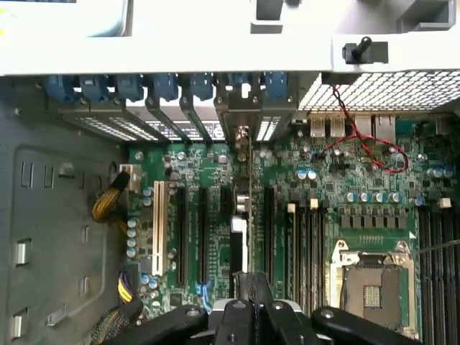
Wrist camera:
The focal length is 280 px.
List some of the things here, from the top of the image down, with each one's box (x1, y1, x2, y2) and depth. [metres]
1. blue plastic clip: [264, 72, 288, 101]; 0.150 m
2. blue plastic clip: [190, 73, 213, 101]; 0.153 m
3. blue plastic clip: [147, 73, 179, 101]; 0.154 m
4. blue plastic clip: [227, 73, 249, 86]; 0.161 m
5. blue plastic clip: [45, 75, 76, 104]; 0.156 m
6. blue plastic clip: [116, 75, 144, 102]; 0.156 m
7. blue plastic clip: [80, 75, 109, 103]; 0.156 m
8. green motherboard: [127, 120, 458, 338]; 0.265 m
9. metal slot cover: [152, 181, 168, 276]; 0.262 m
10. black memory slot: [176, 187, 188, 286]; 0.269 m
11. black memory slot: [263, 187, 275, 284]; 0.266 m
12. black memory slot: [198, 188, 210, 284]; 0.270 m
13. black memory slot: [419, 208, 435, 345]; 0.255 m
14. black memory slot: [430, 213, 446, 345]; 0.256 m
15. blue capacitor: [126, 228, 136, 238]; 0.266 m
16. blue capacitor: [126, 248, 136, 258]; 0.265 m
17. blue capacitor: [140, 275, 150, 285]; 0.264 m
18. blue capacitor: [149, 278, 157, 289]; 0.265 m
19. black cable bundle: [91, 299, 143, 345]; 0.198 m

